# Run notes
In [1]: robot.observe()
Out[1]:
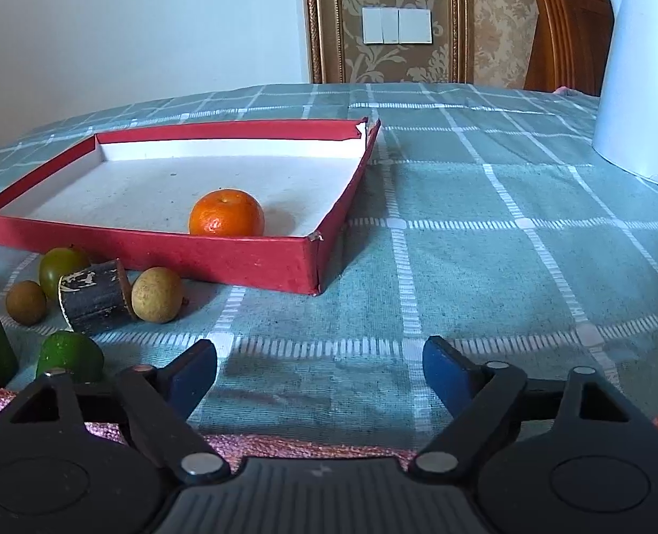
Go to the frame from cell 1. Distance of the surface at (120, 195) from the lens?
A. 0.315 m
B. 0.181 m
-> A.
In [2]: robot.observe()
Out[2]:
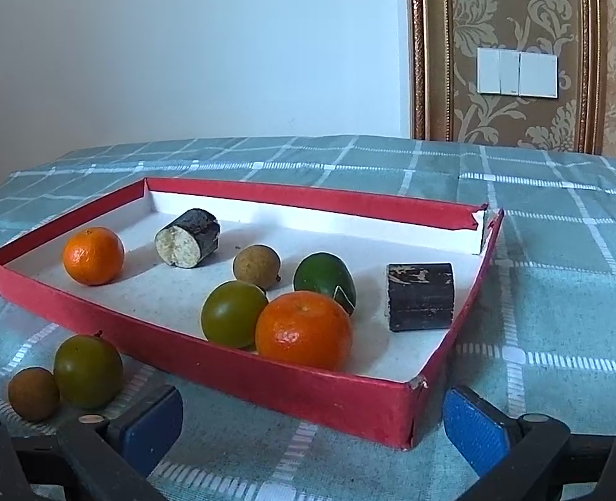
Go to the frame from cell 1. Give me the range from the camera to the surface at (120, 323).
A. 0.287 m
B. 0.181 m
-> B.
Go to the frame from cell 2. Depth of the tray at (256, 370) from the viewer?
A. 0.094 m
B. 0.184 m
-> B.
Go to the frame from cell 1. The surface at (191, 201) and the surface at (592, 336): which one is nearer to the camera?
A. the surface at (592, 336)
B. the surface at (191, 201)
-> A.
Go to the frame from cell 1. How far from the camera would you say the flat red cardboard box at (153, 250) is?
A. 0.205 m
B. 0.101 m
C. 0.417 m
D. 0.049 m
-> A.
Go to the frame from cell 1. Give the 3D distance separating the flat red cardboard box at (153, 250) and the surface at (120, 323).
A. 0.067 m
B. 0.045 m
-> B.
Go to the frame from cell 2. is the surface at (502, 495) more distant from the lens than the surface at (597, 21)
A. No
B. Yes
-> A.
